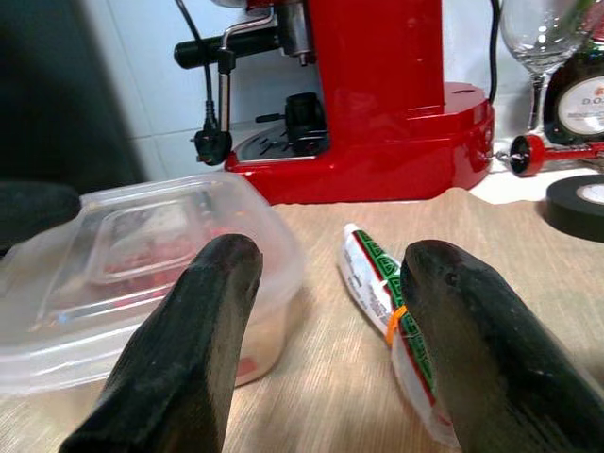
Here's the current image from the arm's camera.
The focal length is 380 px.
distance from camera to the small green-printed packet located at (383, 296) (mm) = 181
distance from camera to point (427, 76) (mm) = 323
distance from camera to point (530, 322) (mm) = 62
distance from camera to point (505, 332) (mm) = 61
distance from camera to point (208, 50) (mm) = 429
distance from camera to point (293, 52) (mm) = 396
